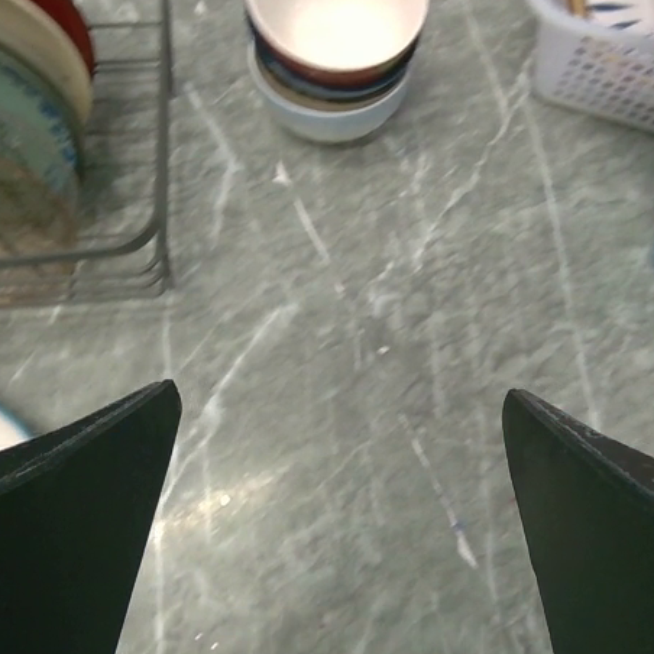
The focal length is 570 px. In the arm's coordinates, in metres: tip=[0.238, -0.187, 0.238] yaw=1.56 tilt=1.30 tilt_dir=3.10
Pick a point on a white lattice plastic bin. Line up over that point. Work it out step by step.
White lattice plastic bin: pixel (631, 78)
Spot straight below the gripper: (322, 504)
Offset right in the image ≈ 0.213 m
Offset up in the image ≈ 0.294 m
Image right, in the arm's axes = (cos(yaw), sin(yaw)) = (cos(1.56), sin(1.56)) = (0.011, 1.000)
Image up, in the arm's axes = (-sin(yaw), cos(yaw)) = (-1.000, 0.011)
Move = offset right * image right + offset up * image up = 0.213 * (0.011, 1.000) + 0.294 * (-1.000, 0.011) = (-0.292, 0.216) m
Target = tip + move = (0.238, -0.187) + (-0.292, 0.216) = (-0.054, 0.029) m
Length of the move = sqrt((-0.292)^2 + 0.216^2) = 0.363 m
Lined up already (within 0.02 m)? 0.363 >= 0.02, so no
